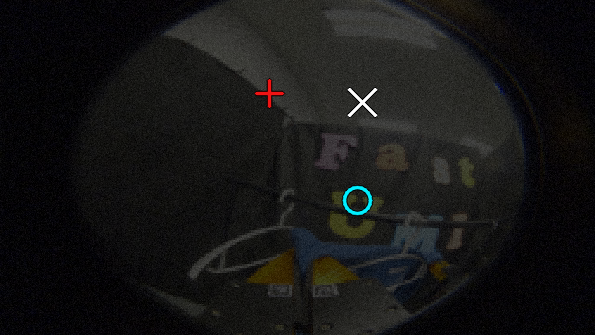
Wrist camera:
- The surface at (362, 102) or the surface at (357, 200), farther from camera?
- the surface at (362, 102)
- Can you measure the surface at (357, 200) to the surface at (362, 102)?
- 2.09m
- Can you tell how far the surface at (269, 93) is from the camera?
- 1.38m
